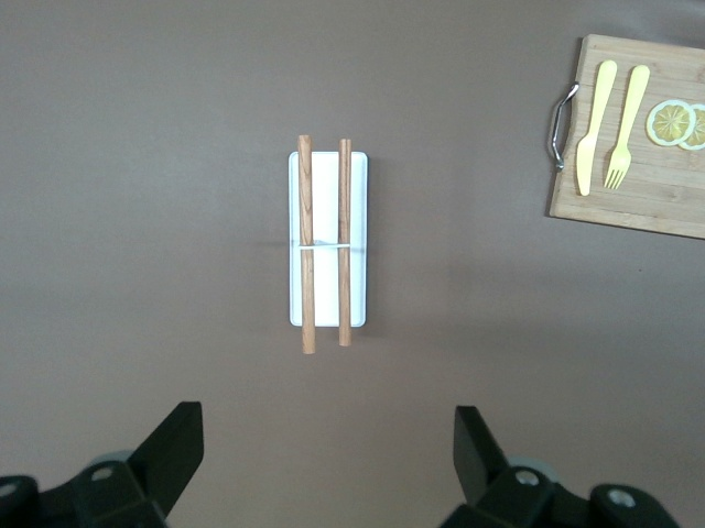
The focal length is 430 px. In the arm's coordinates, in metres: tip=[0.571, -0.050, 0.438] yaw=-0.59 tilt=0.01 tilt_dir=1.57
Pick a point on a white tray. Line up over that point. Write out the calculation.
White tray: at (359, 242)
Where the gripper would land: (349, 297)
Gap right in the picture ≈ 0.014 m
Gap up in the picture ≈ 0.064 m
Picture right, in the arm's axes = (cos(yaw), sin(yaw)) = (cos(-0.59), sin(-0.59)) = (0.831, -0.556)
Picture up, in the arm's axes = (-sin(yaw), cos(yaw)) = (0.556, 0.831)
Move = gap right * picture right + gap up * picture up = 0.014 * (0.831, -0.556) + 0.064 * (0.556, 0.831) = (0.047, 0.045) m
Goal = tip + move = (0.571, -0.050) + (0.047, 0.045) = (0.618, -0.005) m
Distance to move = sqrt(0.047^2 + 0.045^2) = 0.065 m
Lined up to begin with (within 0.02 m)? 0.065 >= 0.02, so no
